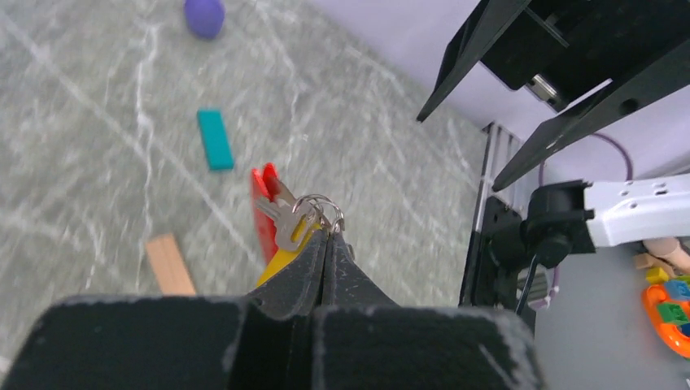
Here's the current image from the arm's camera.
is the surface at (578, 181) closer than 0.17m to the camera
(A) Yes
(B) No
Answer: B
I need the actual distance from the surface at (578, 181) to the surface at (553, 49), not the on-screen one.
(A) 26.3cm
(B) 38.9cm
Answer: A
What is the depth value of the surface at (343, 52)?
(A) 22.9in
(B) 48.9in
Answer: A
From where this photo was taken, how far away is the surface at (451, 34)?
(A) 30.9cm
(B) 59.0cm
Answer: B
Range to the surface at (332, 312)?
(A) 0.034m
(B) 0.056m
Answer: A
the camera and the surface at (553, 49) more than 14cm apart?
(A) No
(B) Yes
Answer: B
